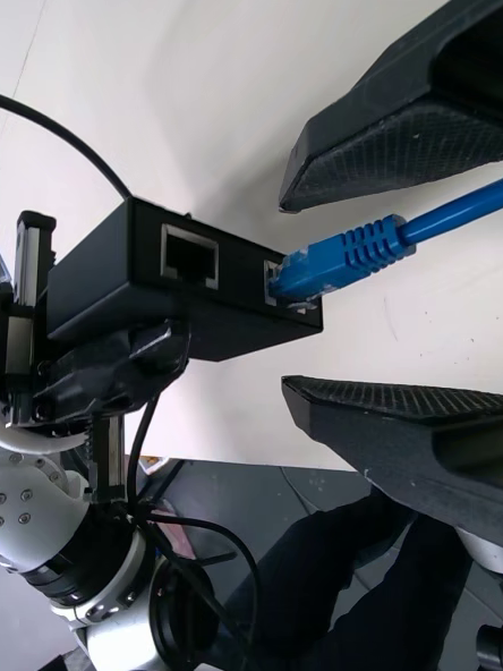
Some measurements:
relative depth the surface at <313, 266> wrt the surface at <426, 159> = 4 cm
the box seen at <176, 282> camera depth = 10 cm
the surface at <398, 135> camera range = 7 cm
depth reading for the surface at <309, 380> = 11 cm
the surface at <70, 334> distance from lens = 11 cm
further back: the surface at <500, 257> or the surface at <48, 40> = the surface at <48, 40>
